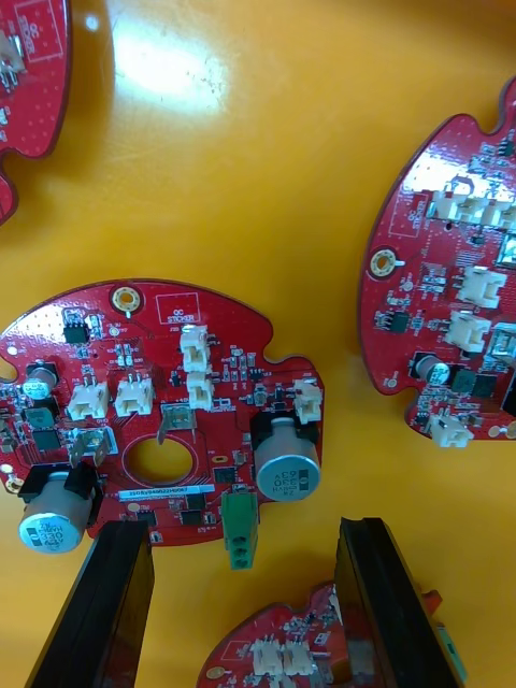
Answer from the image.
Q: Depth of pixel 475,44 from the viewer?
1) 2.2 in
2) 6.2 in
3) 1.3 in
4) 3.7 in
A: 4)
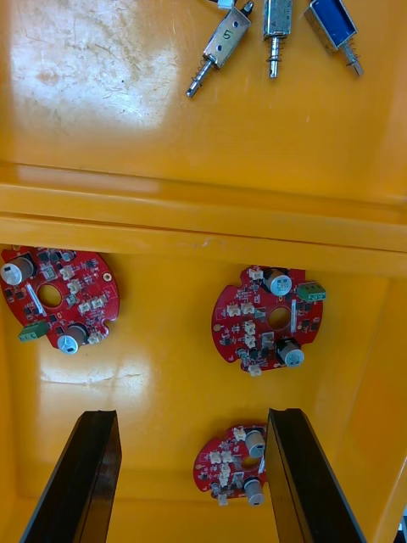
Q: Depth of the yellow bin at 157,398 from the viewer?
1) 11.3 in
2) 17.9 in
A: 1)
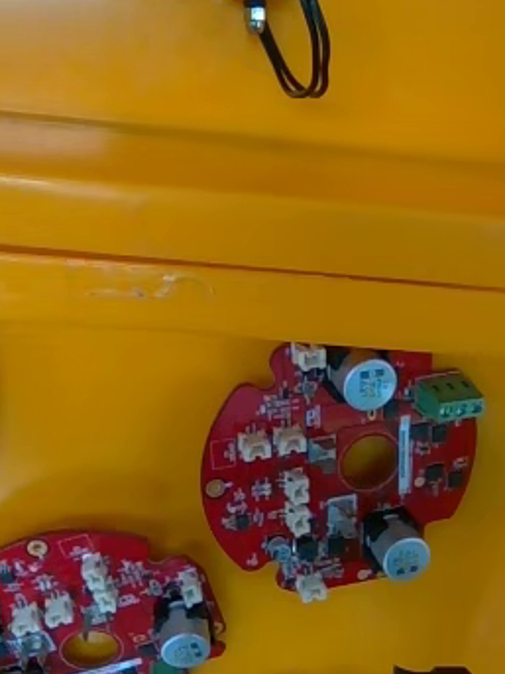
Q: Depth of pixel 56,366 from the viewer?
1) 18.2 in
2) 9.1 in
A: 2)
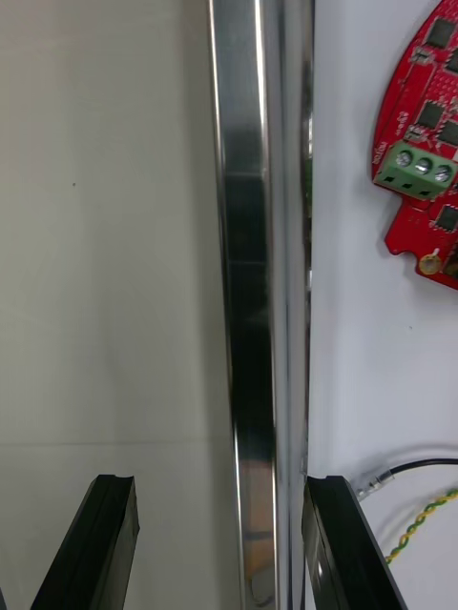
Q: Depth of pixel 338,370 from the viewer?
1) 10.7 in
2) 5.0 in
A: 2)
